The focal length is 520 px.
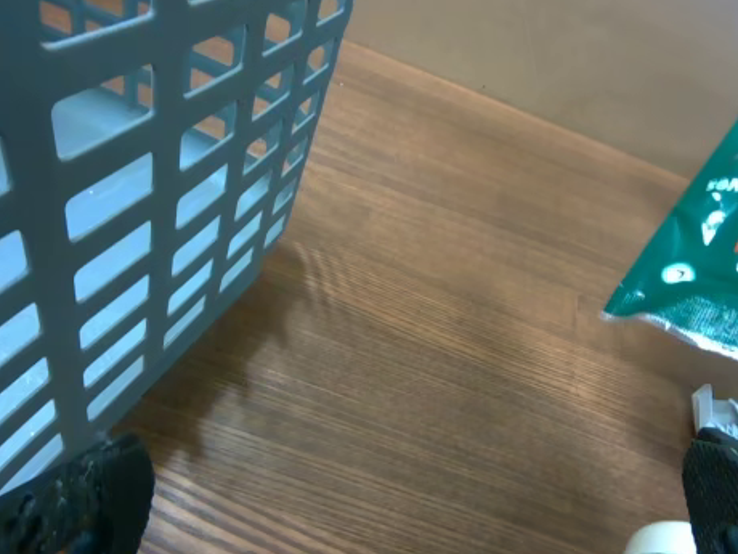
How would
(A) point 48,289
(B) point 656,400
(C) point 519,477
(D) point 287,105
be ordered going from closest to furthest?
(A) point 48,289 → (D) point 287,105 → (C) point 519,477 → (B) point 656,400

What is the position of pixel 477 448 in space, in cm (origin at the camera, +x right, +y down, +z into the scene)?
(5.5, 8.7, 26.0)

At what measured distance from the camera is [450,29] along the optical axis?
0.547m

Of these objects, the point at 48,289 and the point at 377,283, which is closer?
the point at 48,289

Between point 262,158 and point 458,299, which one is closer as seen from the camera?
point 262,158

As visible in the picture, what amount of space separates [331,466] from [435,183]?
255 millimetres

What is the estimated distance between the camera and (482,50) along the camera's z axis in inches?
21.61

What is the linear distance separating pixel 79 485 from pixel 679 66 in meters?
0.596

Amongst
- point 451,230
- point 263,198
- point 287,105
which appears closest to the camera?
point 287,105

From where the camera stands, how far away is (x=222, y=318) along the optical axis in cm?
28.4

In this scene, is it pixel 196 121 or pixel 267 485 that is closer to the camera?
pixel 196 121

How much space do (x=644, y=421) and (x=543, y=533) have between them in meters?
0.108

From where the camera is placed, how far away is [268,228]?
0.255 m

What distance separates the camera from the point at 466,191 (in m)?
0.427

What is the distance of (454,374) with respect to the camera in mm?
290

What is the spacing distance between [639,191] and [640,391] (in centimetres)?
26.7

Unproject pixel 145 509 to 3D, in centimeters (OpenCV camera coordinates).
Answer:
(-4.0, 4.2, 9.7)

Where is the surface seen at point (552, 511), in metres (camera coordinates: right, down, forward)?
(0.089, 0.114, 0.245)

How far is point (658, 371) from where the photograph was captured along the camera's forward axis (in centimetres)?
32.8

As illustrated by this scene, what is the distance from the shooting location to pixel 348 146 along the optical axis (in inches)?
17.01

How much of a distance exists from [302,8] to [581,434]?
249mm

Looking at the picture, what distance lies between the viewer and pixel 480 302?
33.6cm

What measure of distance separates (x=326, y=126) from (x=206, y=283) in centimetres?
26.1
